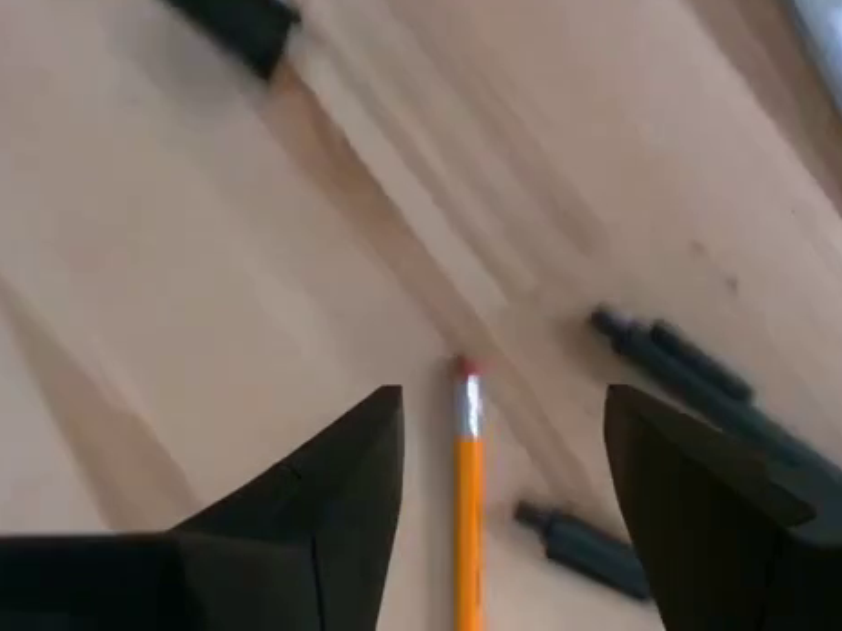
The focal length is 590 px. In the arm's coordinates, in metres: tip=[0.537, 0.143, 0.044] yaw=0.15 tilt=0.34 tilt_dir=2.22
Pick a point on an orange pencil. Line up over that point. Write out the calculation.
Orange pencil: at (469, 488)
Going straight down, the gripper lands at: (527, 369)
Offset right in the image ≈ -0.014 m
Offset up in the image ≈ -0.030 m
Image right, in the arm's axes = (cos(yaw), sin(yaw)) = (cos(0.15), sin(0.15)) = (0.989, 0.149)
Image up, in the arm's axes = (-sin(yaw), cos(yaw)) = (-0.149, 0.989)
Move = offset right · image right + offset up · image up = -0.014 · (0.989, 0.149) + (-0.030) · (-0.149, 0.989) = (-0.009, -0.032) m
Goal = tip + move = (0.537, 0.143) + (-0.009, -0.032) = (0.528, 0.111) m
Distance to move = √((-0.009)² + (-0.032)²) = 0.033 m
Lined up to begin with (within 0.02 m)? 0.033 ≥ 0.02, so no
